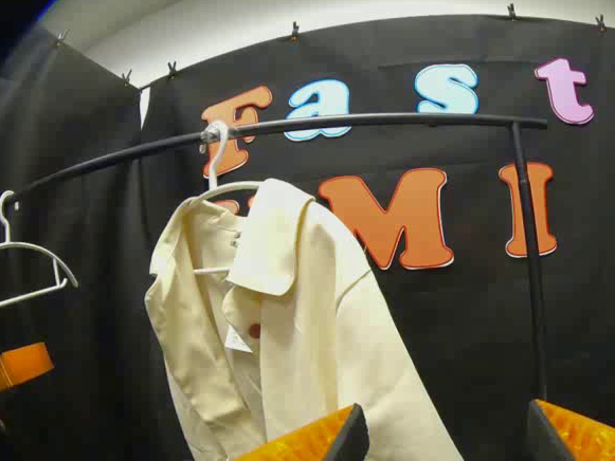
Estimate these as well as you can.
Q: what depth is pixel (522, 310) at
I need it in cm. Just the number.
A: 83.9
Q: Estimate how far from the lens pixel (203, 256) is. I need it in cm. Just the number.
A: 44.4
Q: Is pixel (608, 377) or is pixel (214, 339) the farther one from the camera?
A: pixel (608, 377)
